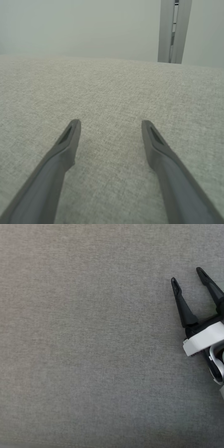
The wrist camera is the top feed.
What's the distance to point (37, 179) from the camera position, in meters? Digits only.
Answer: 0.063
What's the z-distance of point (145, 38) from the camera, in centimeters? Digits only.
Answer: 49.1
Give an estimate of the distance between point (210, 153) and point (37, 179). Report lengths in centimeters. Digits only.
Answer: 9.6
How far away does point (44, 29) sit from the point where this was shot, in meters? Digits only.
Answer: 0.636
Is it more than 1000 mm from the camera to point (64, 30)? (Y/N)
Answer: N.
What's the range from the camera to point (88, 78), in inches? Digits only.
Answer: 7.6
